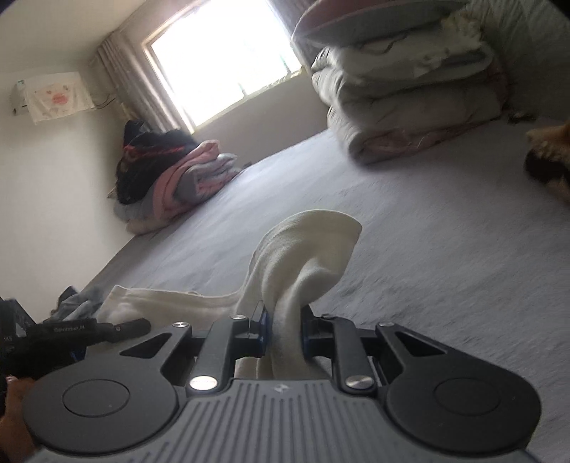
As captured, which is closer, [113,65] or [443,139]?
[443,139]

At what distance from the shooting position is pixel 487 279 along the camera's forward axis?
0.195m

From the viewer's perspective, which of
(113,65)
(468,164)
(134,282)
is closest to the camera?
(468,164)

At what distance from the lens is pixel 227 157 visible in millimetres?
1527

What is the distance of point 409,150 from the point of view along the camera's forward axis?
21.28 inches

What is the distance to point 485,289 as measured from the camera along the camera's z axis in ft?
0.621

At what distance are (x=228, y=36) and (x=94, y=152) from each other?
1784mm

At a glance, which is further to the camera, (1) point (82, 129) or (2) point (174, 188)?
(1) point (82, 129)

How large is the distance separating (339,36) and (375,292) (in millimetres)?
518

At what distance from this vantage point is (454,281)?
22.0 cm

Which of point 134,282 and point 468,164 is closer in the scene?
point 468,164

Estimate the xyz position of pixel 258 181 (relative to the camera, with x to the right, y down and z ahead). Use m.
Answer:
(-0.096, -0.252, 1.086)

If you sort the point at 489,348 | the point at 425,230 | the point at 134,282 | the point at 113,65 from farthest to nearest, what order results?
the point at 113,65, the point at 134,282, the point at 425,230, the point at 489,348

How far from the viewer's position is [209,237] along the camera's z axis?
0.750m

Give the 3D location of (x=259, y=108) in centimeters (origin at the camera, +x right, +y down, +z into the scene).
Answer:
(-21.5, -128.8, 233.7)

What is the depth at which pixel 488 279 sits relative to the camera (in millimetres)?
194

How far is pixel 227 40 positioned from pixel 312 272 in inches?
115.60

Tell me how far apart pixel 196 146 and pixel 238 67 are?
1482 mm

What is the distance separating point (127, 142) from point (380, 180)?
255.9cm

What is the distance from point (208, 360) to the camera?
0.066 m

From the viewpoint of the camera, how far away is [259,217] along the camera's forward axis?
67.9cm

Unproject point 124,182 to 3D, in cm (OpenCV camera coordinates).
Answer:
(-87.5, -32.8, 126.4)

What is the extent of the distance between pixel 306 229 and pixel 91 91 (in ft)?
10.496
